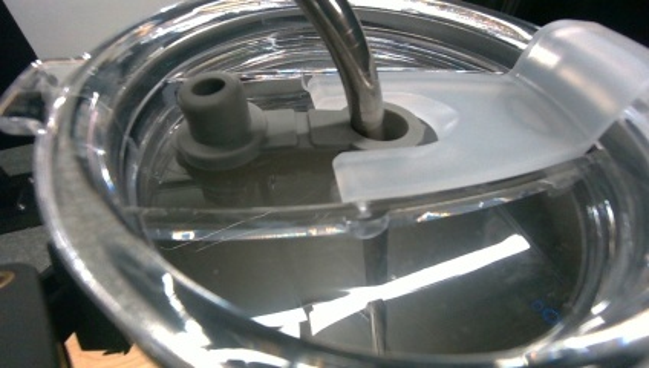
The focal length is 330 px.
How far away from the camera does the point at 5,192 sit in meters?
1.13

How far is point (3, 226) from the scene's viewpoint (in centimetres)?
105.6

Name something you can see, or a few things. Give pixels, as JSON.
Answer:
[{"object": "clear lid", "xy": [322, 177]}, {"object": "bent metal straw", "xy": [348, 62]}]

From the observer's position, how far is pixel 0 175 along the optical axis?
1109mm
